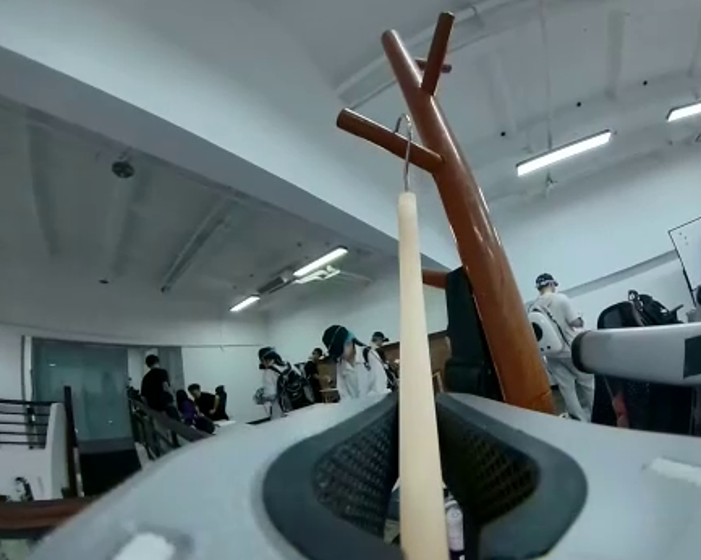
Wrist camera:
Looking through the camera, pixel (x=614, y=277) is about 7 ft away.
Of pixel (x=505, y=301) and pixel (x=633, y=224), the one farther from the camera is pixel (x=633, y=224).
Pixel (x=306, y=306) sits 17 ft from the camera.
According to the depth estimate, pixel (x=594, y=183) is 8 ft from the camera.
